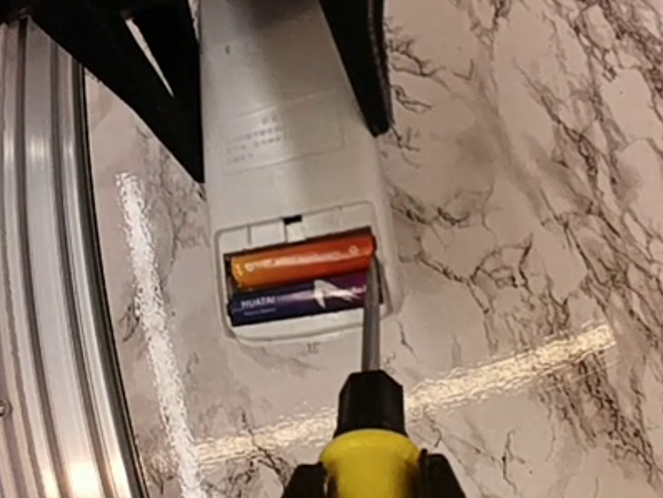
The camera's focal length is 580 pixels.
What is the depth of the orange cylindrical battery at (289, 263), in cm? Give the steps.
Physical size ≈ 4.2 cm
Edge pixels: (230, 274), (373, 249)
Size in the image = √((373 - 230)² + (274 - 249)²) = 145 px
Depth = focal length × physical size / size in the image = 580 × 4.2 / 145 = 16.8 cm
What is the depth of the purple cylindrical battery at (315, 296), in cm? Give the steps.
Physical size ≈ 4.0 cm
Edge pixels: (228, 311), (366, 288)
Size in the image = √((366 - 228)² + (311 - 288)²) = 140 px
Depth = focal length × physical size / size in the image = 580 × 4.0 / 140 = 16.6 cm
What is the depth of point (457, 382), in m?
0.30
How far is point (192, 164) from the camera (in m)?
0.18
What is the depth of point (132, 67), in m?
0.15
